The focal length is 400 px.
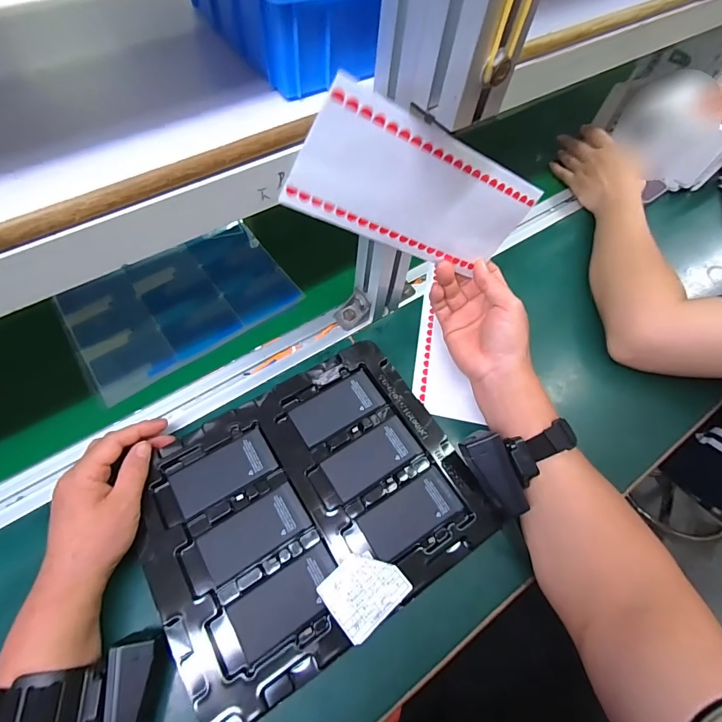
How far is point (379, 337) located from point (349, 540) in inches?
8.67

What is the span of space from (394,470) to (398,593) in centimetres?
9.8

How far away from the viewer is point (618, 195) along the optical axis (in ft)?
1.762

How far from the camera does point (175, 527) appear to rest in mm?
325

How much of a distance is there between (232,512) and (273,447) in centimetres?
6.4

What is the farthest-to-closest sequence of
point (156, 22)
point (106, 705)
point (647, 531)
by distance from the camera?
1. point (156, 22)
2. point (647, 531)
3. point (106, 705)

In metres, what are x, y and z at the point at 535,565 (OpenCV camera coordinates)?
(0.148, 0.176, 0.346)

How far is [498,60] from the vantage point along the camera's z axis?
215 millimetres

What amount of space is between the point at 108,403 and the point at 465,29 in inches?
16.61

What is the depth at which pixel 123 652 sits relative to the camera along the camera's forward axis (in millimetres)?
272

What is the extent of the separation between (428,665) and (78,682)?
0.258m

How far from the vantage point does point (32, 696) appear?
0.242 m

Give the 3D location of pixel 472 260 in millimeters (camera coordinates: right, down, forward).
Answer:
(107, -97, 390)

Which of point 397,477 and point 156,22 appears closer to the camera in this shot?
point 397,477

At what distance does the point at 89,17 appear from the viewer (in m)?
0.431

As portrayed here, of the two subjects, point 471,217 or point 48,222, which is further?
point 471,217

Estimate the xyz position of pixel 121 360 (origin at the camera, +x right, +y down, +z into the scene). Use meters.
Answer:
(-0.260, -0.001, 0.422)

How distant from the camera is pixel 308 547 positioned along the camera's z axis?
0.329 meters

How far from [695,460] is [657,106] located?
593 millimetres

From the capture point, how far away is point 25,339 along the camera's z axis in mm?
668

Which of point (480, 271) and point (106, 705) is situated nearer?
point (106, 705)

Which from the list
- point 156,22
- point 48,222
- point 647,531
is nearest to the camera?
point 48,222

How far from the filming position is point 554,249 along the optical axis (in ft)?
1.819
